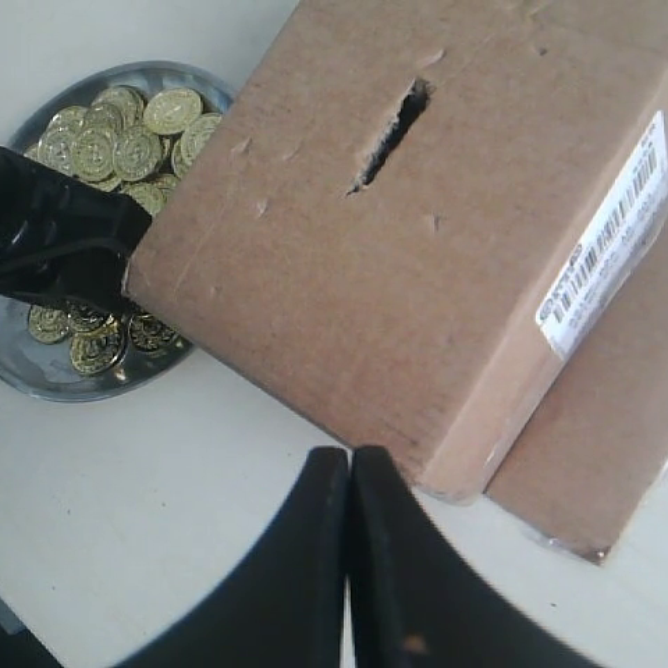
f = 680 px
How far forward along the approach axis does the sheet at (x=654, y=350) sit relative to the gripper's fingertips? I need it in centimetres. 15.4 cm
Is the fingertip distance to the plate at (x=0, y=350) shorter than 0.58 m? Yes
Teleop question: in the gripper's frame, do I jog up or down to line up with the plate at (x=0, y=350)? Down
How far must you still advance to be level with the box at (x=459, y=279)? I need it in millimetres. 93 mm
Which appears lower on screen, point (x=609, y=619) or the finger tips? Point (x=609, y=619)
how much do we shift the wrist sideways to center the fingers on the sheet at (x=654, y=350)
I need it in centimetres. 12.7 cm to the right
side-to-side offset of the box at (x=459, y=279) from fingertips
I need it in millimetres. 36 mm to the right
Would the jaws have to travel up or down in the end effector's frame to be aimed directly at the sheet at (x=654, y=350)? Down
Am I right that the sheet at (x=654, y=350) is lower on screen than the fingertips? No
